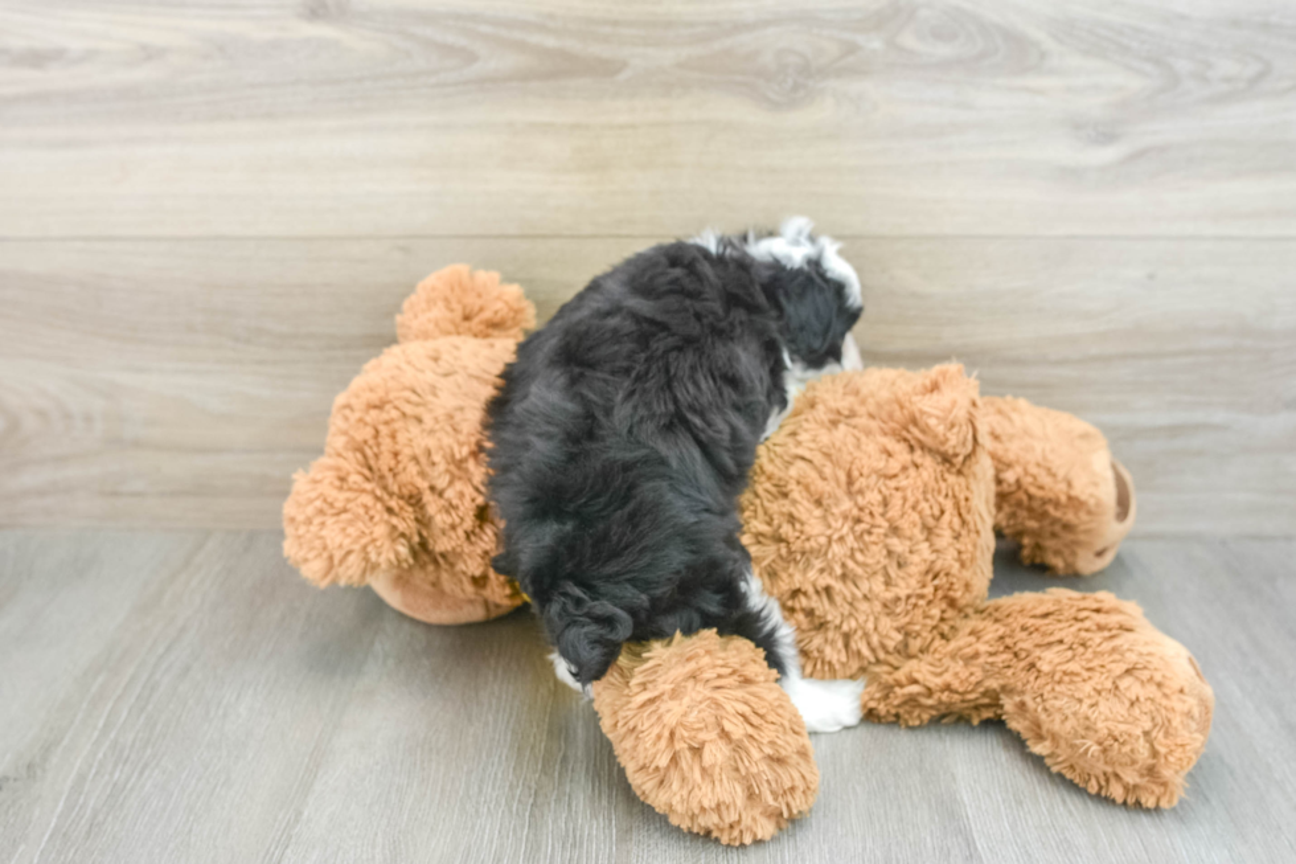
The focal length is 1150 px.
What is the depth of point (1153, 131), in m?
0.71
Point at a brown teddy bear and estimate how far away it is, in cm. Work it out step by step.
Pixel: (813, 544)
Edges: (318, 465), (1197, 670)
Apparent size = √((1197 - 318)² + (670 - 465)²) = 903 px
True size ≈ 48.7 cm
Depth = focal length · true size / apparent size = 1150 · 48.7 / 903 = 62.0 cm
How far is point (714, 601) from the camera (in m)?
0.56
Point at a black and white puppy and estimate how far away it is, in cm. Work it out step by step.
Pixel: (665, 445)
Edges: (586, 687), (729, 238)
Apparent size = √((729 - 586)² + (687 - 238)²) = 471 px
True size ≈ 23.3 cm
Depth = focal length · true size / apparent size = 1150 · 23.3 / 471 = 56.9 cm
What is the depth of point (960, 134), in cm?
71.4
